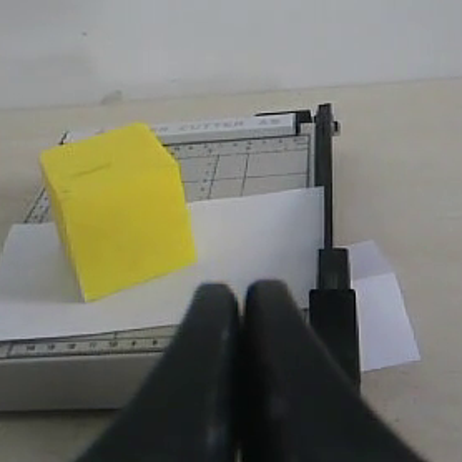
Could you work out the distance between the paper at 253,238 and the yellow cube at 117,193 (m)? Number only.
0.085
What does the yellow cube measure across (m)? Number only.
0.064
